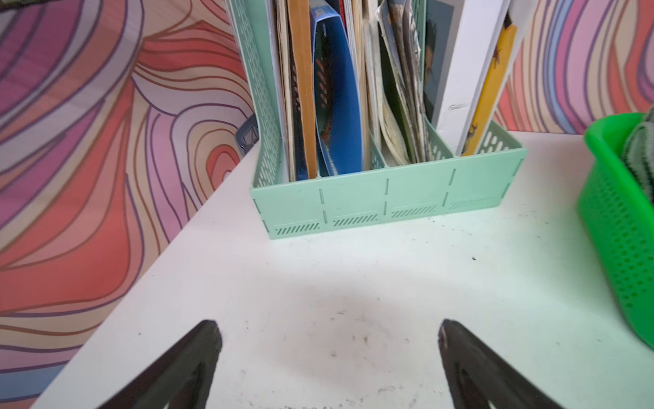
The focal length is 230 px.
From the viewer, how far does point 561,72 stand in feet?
1.306

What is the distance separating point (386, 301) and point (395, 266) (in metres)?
0.043

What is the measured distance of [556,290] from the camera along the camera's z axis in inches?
9.60

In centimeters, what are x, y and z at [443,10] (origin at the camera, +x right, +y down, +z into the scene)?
(13.1, -20.3, 25.9)

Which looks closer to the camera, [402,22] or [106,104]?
[402,22]

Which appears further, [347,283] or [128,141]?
[128,141]

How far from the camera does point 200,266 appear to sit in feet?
1.036

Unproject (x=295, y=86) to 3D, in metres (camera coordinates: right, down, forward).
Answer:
(-0.034, -0.119, 0.251)

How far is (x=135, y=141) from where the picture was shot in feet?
1.094

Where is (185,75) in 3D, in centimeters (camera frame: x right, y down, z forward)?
(-23.8, -20.3, 39.1)

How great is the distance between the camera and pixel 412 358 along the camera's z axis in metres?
0.219

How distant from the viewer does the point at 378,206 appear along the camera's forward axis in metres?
0.304

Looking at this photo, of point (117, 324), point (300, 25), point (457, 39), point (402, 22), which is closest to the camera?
point (300, 25)

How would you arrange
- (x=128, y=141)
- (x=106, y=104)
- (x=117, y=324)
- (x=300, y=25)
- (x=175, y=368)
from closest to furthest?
(x=175, y=368) < (x=300, y=25) < (x=117, y=324) < (x=106, y=104) < (x=128, y=141)

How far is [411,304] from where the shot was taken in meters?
0.251

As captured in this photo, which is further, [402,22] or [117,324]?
[117,324]

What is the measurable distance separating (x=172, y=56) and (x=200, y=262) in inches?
12.00

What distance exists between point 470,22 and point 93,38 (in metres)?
0.425

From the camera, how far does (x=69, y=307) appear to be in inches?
11.15

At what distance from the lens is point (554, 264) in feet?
0.859

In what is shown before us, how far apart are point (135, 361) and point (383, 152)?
1.228ft

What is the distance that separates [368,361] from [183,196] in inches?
15.13

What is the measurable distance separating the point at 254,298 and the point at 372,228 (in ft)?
0.564
